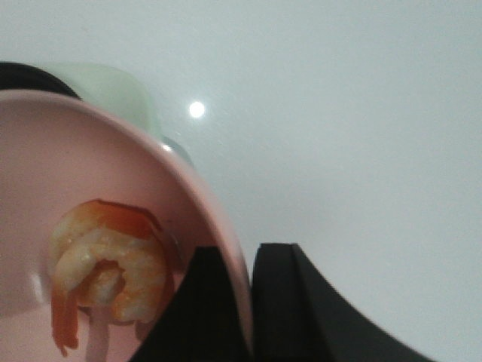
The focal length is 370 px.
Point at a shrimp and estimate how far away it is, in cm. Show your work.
Position in the image: (108, 259)
Opposite edges: (89, 201), (114, 319)
Size in the image = √((114 - 89)² + (319 - 201)²) = 121 px
Actual size ≈ 4.5 cm
Depth = focal length · actual size / size in the image = 370 · 4.5 / 121 = 13.8 cm
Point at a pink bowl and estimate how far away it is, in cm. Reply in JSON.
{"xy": [69, 154], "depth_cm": 13.5}
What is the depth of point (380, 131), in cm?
27.8
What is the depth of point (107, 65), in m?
0.301
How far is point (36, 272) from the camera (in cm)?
14.9
